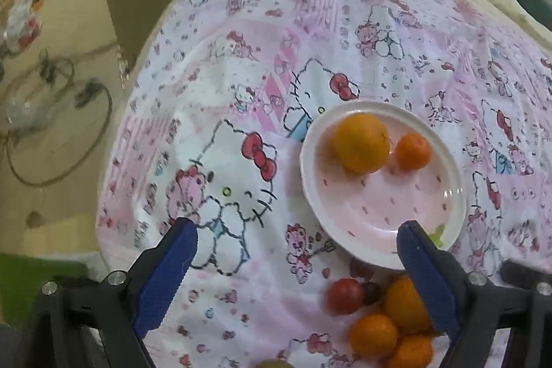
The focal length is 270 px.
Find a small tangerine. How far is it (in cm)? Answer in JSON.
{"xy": [412, 152], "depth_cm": 28.3}
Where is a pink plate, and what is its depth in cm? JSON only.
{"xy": [382, 201], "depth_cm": 27.7}
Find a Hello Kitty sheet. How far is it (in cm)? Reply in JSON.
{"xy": [251, 87], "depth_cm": 28.7}
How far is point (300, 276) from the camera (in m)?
0.210
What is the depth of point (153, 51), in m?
0.302
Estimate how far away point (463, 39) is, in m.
0.475
